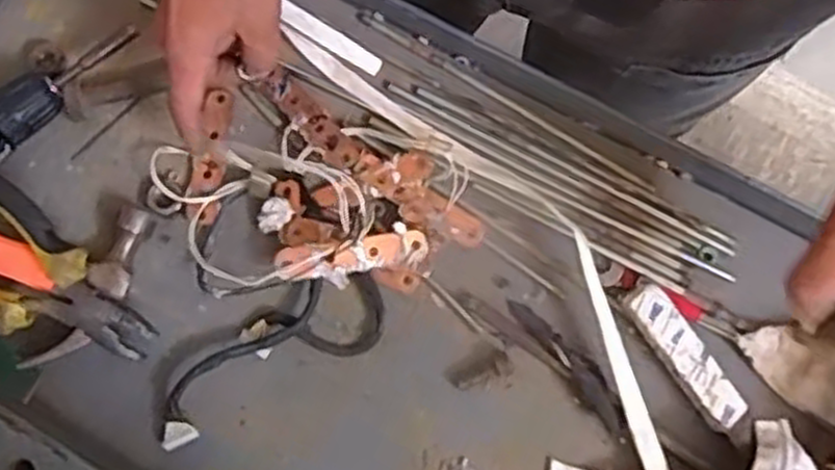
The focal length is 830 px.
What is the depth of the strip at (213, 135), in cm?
62.5
